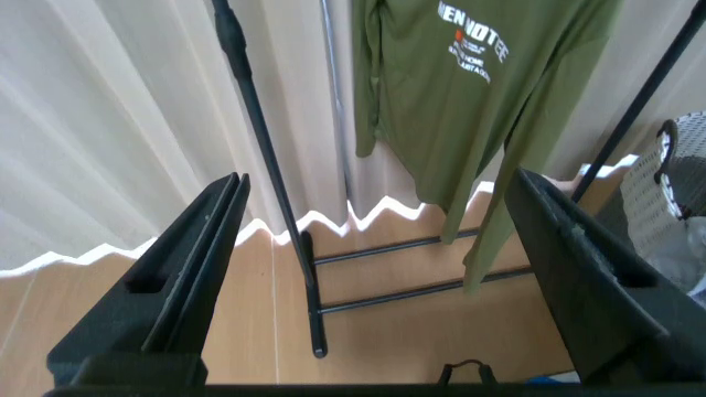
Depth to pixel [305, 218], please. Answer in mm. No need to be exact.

about 1281mm

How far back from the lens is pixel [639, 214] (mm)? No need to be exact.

about 800mm

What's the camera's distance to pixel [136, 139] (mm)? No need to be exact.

about 924mm

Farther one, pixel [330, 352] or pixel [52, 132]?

pixel [330, 352]

